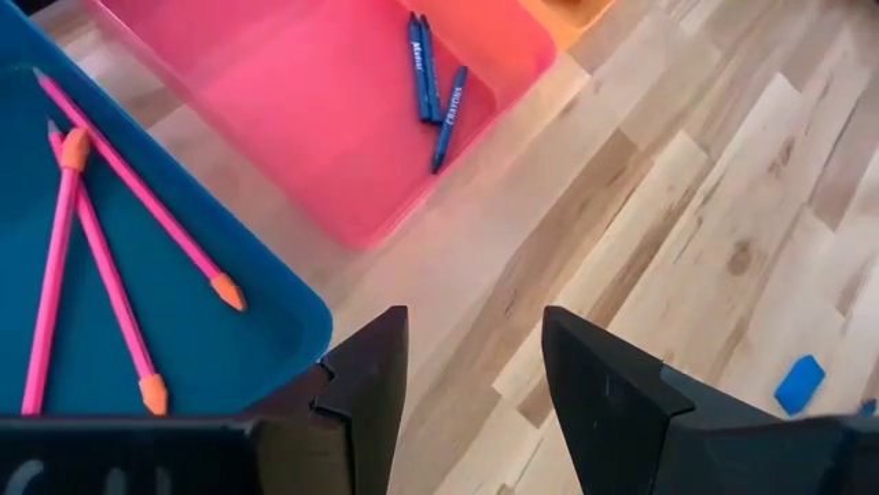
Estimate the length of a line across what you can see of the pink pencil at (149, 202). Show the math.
Actual size ≈ 18.3 cm
Endpoints: (34, 73), (244, 308)
Size in pixels = √((244 - 34)² + (308 - 73)²) = 315 px
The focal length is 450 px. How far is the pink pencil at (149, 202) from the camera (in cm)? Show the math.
Distance = focal length × actual size / size in pixels = 450 × 18.3 / 315 = 26.1 cm
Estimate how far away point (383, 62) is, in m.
0.319
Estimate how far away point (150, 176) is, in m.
0.260
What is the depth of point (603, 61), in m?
0.374
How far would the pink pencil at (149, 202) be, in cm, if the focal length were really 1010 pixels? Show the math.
Distance = focal length × actual size / size in pixels = 1010 × 18.3 / 315 = 58.7 cm
